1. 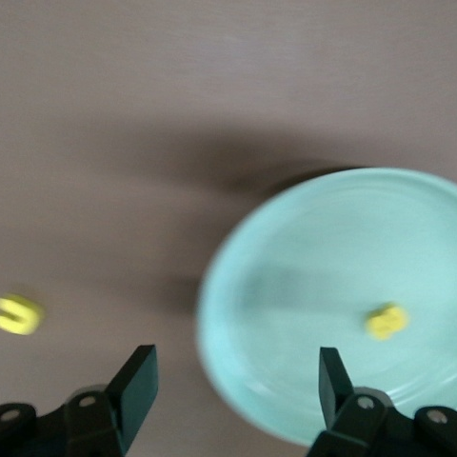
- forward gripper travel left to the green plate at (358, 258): 77 millimeters.
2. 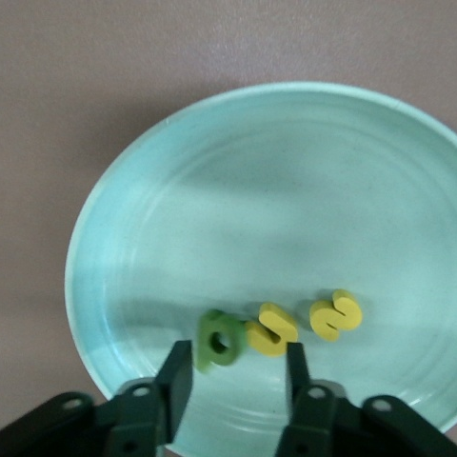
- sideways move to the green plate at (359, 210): Right: 53 millimeters.
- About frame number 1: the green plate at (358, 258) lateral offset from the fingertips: Right: 72 millimeters.
